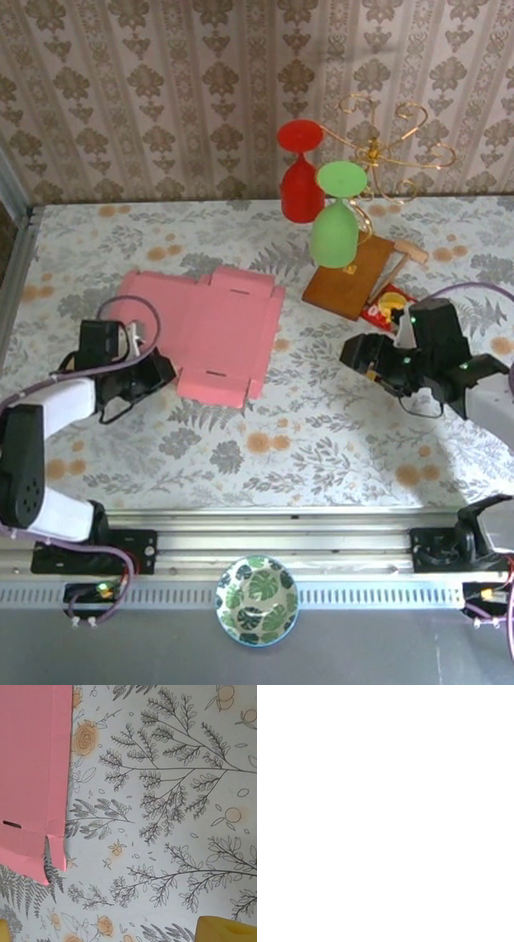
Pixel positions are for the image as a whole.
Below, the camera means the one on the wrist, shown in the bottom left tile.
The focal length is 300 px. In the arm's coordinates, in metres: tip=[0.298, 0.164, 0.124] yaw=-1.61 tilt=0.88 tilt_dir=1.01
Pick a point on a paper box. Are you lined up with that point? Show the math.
Paper box: at (7, 728)
Spot straight below the gripper: (239, 872)
Gap right in the picture ≈ -0.249 m
Gap up in the picture ≈ 0.130 m
Picture right, in the arm's axes = (cos(yaw), sin(yaw)) = (cos(-1.61), sin(-1.61)) = (-0.039, -0.999)
Picture up, in the arm's axes = (-sin(yaw), cos(yaw)) = (0.999, -0.039)
Move = gap right × picture right + gap up × picture up = -0.249 × (-0.039, -0.999) + 0.130 × (0.999, -0.039) = (0.140, 0.244) m
New position = tip + move = (0.298, 0.164) + (0.140, 0.244) = (0.438, 0.408) m
Length of the move = √(0.140² + 0.244²) = 0.281 m
Lined up (within 0.02 m)? 0.281 ≥ 0.02, so no
